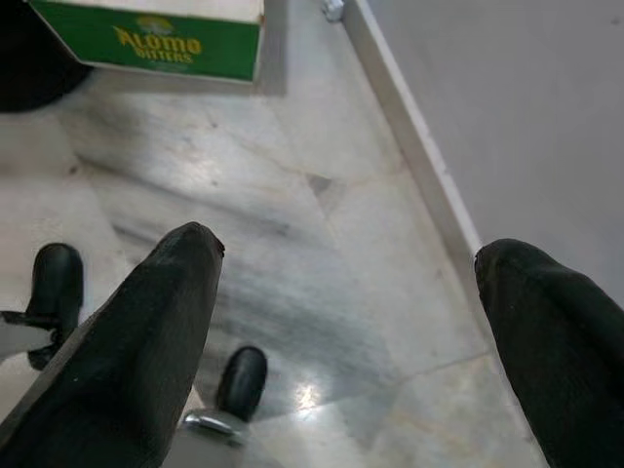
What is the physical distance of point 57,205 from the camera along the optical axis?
2.067ft

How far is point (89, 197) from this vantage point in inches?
25.08

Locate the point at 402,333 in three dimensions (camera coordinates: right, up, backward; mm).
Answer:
(156, -177, -691)

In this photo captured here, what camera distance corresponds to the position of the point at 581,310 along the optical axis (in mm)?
67

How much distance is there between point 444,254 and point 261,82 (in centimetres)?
44.0

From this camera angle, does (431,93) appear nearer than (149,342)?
No

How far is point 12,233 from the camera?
0.62 m

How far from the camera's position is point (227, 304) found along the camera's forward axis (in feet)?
2.17

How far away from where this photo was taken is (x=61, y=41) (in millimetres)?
547

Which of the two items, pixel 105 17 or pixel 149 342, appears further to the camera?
pixel 105 17

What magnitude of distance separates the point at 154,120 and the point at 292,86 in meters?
0.24

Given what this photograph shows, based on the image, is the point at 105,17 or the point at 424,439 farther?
the point at 424,439

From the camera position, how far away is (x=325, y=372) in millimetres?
674

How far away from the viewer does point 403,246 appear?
699mm

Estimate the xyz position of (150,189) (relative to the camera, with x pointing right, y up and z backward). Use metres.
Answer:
(-0.267, 0.071, -0.651)

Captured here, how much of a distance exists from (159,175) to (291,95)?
26.1 cm

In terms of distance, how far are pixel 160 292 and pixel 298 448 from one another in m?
0.69

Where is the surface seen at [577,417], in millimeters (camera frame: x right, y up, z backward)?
(44, -31, -66)

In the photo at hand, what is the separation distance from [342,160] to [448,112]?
20.2 centimetres

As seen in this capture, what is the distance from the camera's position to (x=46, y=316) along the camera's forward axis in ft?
1.88

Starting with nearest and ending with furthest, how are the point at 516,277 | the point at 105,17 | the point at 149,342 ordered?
the point at 149,342, the point at 516,277, the point at 105,17

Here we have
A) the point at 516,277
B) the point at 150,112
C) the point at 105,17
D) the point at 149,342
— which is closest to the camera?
the point at 149,342

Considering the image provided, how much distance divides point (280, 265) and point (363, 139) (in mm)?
264
